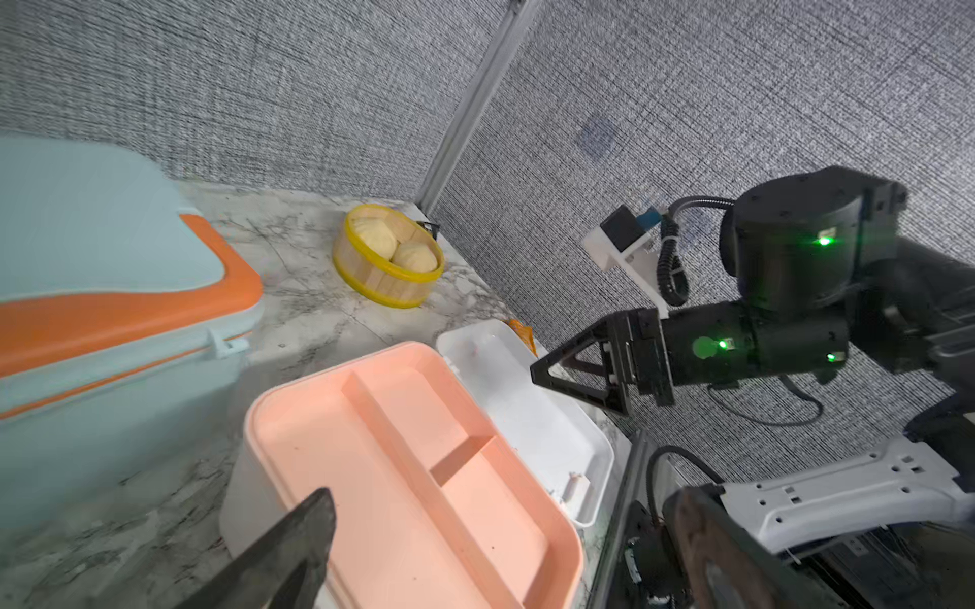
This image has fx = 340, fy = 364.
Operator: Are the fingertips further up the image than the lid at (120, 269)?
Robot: No.
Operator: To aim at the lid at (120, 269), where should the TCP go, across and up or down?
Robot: Needs 0.195 m to the left and 0.027 m up to point at the lid at (120, 269).
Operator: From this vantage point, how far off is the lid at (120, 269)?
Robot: Its depth is about 0.175 m.
